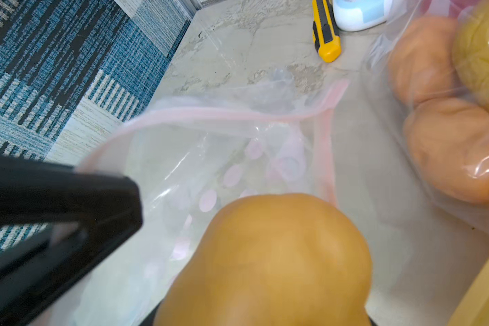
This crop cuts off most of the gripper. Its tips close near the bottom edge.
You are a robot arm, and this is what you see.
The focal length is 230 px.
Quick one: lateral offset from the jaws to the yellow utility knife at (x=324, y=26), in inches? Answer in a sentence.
With respect to the gripper tips, the lateral displacement of the yellow utility knife at (x=324, y=26) is 3.9 in to the right.
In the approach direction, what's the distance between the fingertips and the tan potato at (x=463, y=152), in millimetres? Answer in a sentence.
In the pointing direction, the distance still to close between the jaws and the tan potato at (x=463, y=152) is 95 mm.
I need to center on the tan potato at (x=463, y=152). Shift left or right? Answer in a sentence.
Relative to the end effector, the tan potato at (x=463, y=152) falls on the right.
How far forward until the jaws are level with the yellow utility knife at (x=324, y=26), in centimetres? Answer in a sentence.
Along the tool axis, the yellow utility knife at (x=324, y=26) sits beyond the tool tip by 34.0 cm.
